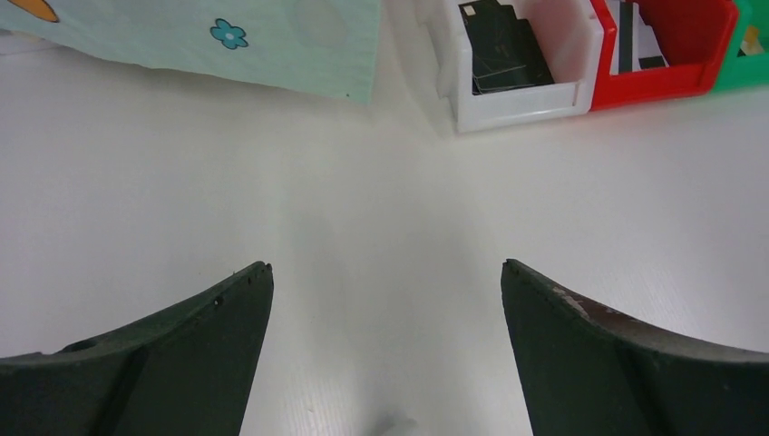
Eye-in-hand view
Query: In the picture, would the white bin located at column 567, row 27 be moved right or left to get to the green bin located at column 744, row 70? Format: JSON
Result: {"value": "right"}
Query: Quick check: if the gripper pushes 0.43 metres straight ahead, do the fingertips go beyond the green bin located at column 744, row 70? Format: JSON
Result: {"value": true}
